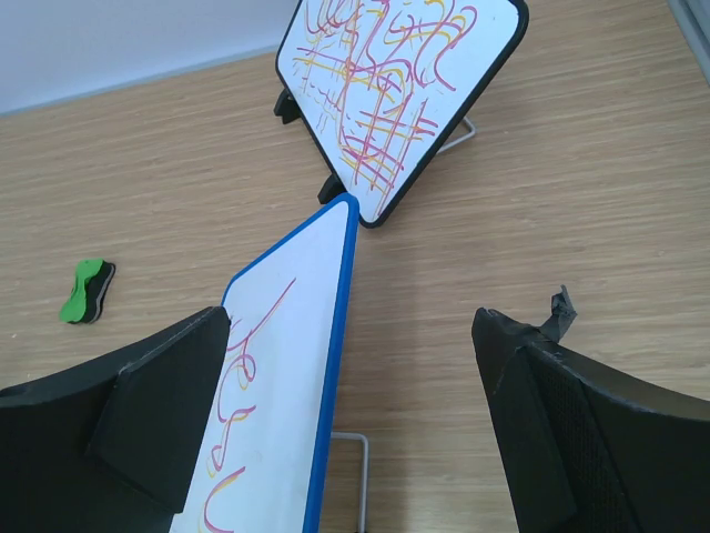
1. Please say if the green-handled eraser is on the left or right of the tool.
left
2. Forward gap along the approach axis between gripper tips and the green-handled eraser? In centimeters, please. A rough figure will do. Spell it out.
seventeen centimetres
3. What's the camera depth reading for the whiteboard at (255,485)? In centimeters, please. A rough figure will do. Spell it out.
twenty-four centimetres
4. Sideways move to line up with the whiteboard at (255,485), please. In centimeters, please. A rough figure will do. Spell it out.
five centimetres to the left
